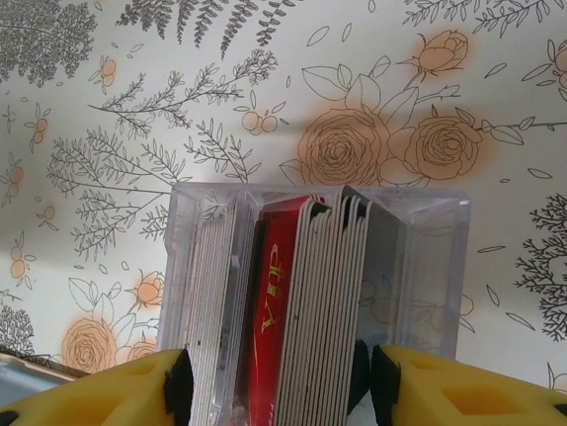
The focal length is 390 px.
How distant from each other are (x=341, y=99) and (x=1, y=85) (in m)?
0.24

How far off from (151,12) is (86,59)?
53 millimetres

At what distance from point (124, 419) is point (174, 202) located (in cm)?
14.2

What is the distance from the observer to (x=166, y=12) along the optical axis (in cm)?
21.7

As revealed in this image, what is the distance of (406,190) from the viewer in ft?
0.52

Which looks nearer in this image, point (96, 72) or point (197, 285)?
point (197, 285)

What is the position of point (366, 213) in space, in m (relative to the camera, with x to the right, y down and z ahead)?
(0.019, 0.000, 0.087)

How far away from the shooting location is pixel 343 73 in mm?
173

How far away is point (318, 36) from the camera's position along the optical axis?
180mm

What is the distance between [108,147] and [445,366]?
207 millimetres

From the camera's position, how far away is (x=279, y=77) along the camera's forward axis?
185 millimetres

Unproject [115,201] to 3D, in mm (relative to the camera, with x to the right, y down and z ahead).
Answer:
(-94, -7, 213)

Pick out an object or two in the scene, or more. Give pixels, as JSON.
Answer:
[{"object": "clear plastic box", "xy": [424, 249]}, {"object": "credit cards", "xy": [281, 298]}]

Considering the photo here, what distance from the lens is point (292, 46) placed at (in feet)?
0.60

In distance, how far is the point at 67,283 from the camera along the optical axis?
0.22 metres

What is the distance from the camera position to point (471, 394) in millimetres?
71

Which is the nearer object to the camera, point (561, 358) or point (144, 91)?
point (561, 358)
